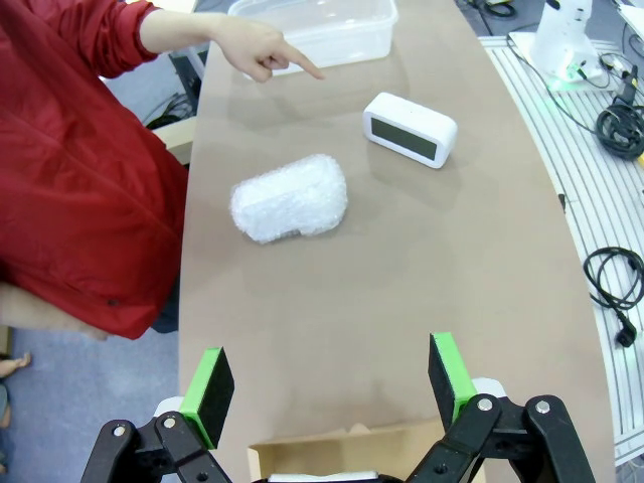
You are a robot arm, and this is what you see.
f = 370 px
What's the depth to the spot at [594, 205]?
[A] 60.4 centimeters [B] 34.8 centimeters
[A] 60.4 centimeters
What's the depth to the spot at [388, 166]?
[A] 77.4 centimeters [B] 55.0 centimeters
[B] 55.0 centimeters
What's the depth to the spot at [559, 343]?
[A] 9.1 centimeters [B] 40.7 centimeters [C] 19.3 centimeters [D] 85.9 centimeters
[B] 40.7 centimeters
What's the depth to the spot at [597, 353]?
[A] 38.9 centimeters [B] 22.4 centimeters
[A] 38.9 centimeters
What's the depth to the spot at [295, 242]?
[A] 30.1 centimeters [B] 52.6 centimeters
[B] 52.6 centimeters
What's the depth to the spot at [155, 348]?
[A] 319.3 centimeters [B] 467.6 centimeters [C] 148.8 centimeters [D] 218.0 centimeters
[C] 148.8 centimeters
